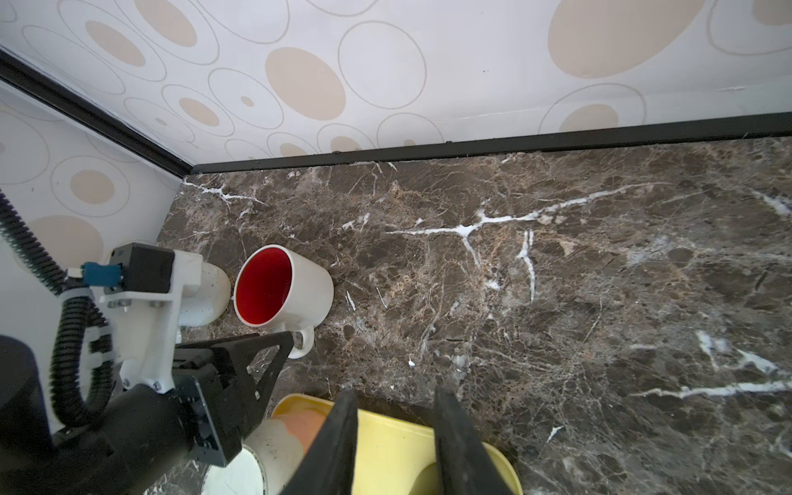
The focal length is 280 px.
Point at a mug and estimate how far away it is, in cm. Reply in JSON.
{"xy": [284, 310], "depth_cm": 28.3}
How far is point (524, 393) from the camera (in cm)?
25.2
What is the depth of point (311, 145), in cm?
47.3
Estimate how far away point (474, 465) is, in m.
0.06
